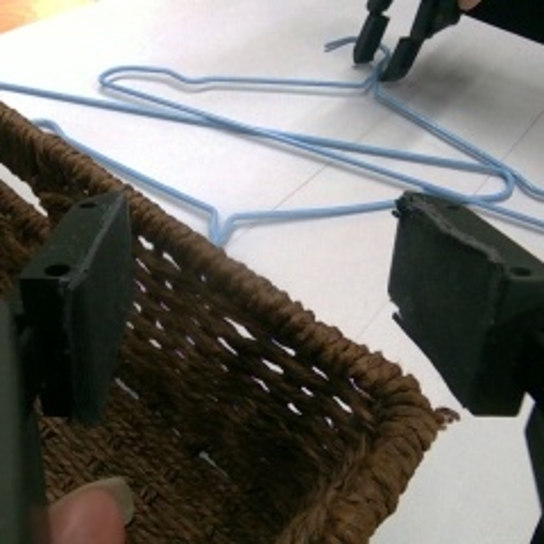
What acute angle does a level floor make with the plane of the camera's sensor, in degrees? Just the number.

39

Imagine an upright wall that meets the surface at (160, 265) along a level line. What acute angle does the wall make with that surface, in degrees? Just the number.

7

